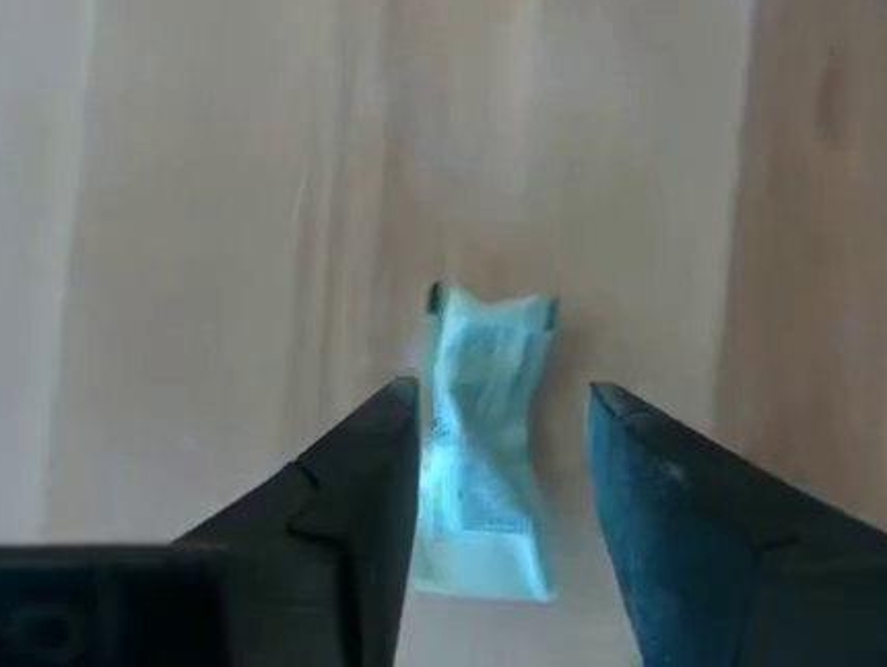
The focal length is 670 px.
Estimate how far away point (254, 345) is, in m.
0.137
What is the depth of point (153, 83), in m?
0.138
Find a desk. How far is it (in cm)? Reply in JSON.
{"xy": [100, 234], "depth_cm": 13.7}
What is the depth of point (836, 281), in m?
0.138
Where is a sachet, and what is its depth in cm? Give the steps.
Position in the image: (479, 442)
Opposite edges: (480, 598), (494, 301)
Size in pixels = sqrt((494 - 480)^2 + (598 - 301)^2) = 297 px
Physical size ≈ 5.8 cm
Depth = focal length * physical size / size in pixels = 670 * 5.8 / 297 = 13.1 cm
